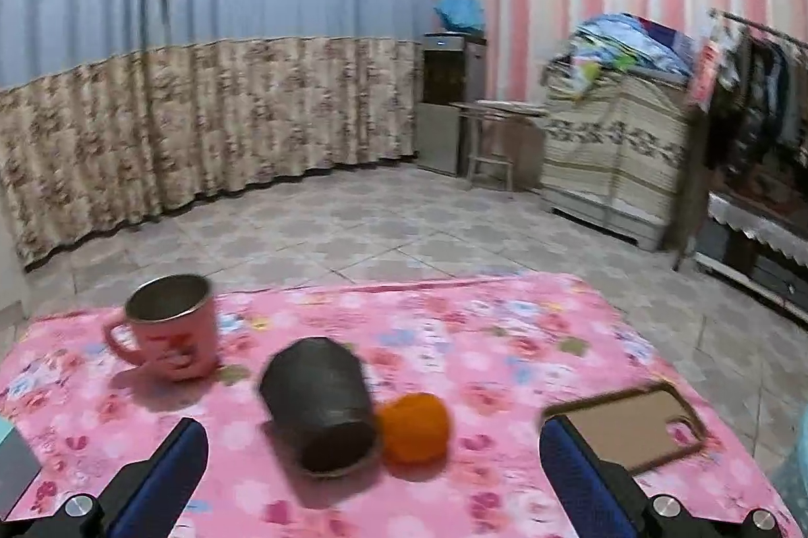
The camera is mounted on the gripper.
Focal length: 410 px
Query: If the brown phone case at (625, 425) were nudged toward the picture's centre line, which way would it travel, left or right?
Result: left
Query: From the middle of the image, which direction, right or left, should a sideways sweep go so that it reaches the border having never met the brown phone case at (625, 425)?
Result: left
